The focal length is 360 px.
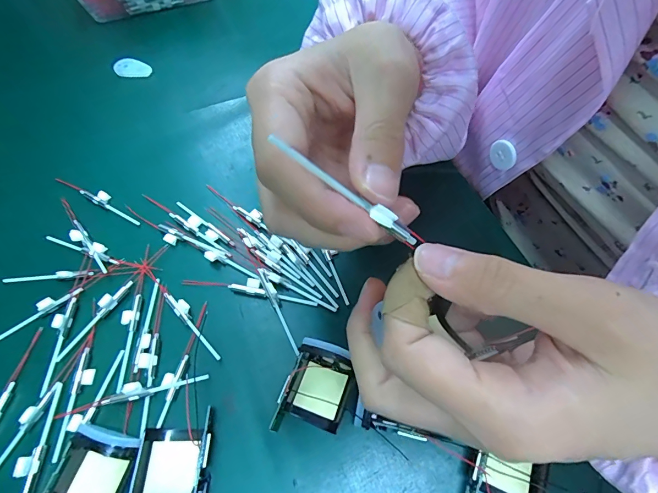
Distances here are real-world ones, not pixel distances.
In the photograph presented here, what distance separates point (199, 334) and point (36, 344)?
0.10 m

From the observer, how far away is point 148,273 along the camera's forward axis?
0.806ft

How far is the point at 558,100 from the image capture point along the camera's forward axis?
0.641 ft

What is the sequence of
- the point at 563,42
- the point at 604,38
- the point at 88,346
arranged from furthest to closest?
1. the point at 88,346
2. the point at 563,42
3. the point at 604,38

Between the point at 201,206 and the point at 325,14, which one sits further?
the point at 201,206

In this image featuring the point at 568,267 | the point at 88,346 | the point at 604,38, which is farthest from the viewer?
the point at 568,267

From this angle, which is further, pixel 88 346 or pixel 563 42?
pixel 88 346

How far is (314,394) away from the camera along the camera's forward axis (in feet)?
0.68

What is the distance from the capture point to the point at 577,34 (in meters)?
0.17

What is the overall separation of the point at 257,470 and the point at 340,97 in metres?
0.19

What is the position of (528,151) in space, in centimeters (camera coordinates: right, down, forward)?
(12.4, -5.9, 22.4)

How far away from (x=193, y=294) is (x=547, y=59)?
24.8cm

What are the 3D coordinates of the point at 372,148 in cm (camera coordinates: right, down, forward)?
(1.5, -3.3, 12.2)

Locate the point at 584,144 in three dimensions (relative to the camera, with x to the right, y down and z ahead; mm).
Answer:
(139, -56, 197)

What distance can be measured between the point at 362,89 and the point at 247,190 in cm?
16.4

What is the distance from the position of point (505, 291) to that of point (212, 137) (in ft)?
0.92

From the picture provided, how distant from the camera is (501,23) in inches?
8.53

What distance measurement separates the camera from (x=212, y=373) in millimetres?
212

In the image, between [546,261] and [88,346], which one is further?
[546,261]

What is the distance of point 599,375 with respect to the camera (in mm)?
98

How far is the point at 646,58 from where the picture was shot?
163 mm

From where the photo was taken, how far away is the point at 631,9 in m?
0.15

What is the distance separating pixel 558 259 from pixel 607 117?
121 millimetres
